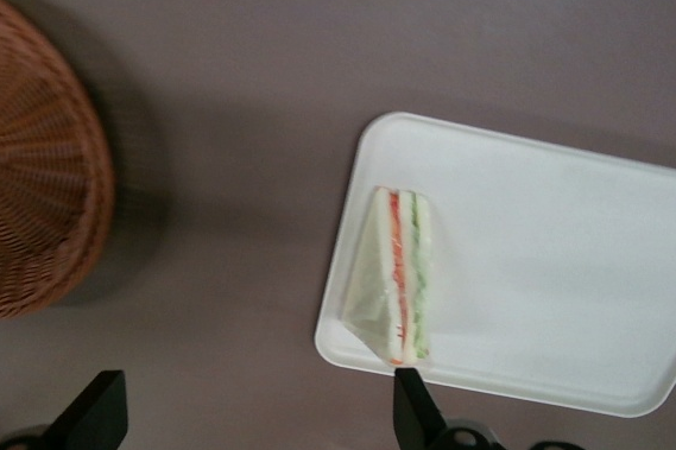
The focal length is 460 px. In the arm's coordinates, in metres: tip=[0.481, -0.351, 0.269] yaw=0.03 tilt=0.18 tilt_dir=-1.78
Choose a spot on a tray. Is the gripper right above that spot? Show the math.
Tray: pixel (554, 274)
Spot straight below the gripper: (316, 179)
Error right in the image ≈ 0.224 m
Error up in the image ≈ -0.093 m
Image right, in the arm's axes = (cos(yaw), sin(yaw)) = (cos(0.03), sin(0.03)) = (1.000, 0.030)
Image up, in the arm's axes = (-sin(yaw), cos(yaw)) = (-0.030, 1.000)
Move = error right × image right + error up × image up = 0.224 × (1.000, 0.030) + (-0.093) × (-0.030, 1.000) = (0.227, -0.086) m
Target = tip + move = (0.481, -0.351) + (0.227, -0.086) = (0.708, -0.437) m
Distance to move = √(0.227² + (-0.086)²) = 0.243 m
Lined up (within 0.02 m)? 0.243 ≥ 0.02, so no
